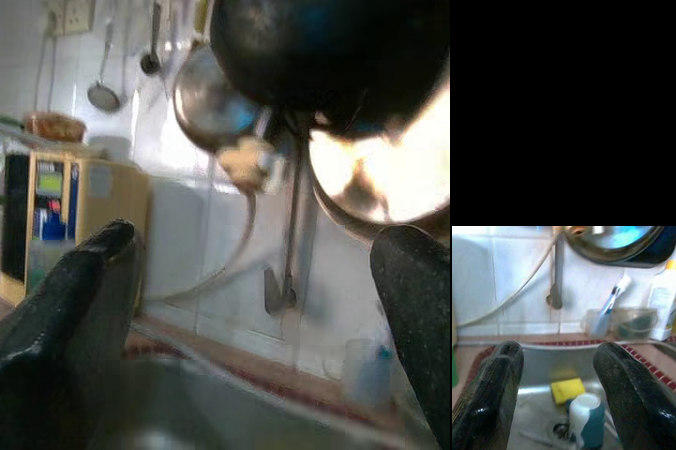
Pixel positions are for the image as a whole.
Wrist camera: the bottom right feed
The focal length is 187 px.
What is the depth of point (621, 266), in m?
0.556
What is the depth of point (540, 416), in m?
0.481
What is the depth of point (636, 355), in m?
0.490
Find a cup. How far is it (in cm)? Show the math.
Pixel: (586, 419)
Opposite edges: (569, 421), (604, 421)
Apparent span = 604 - 569 = 35 px
Physical span ≈ 7.6 cm
Depth = focal length · physical span / apparent span = 187 · 7.6 / 35 = 40.6 cm
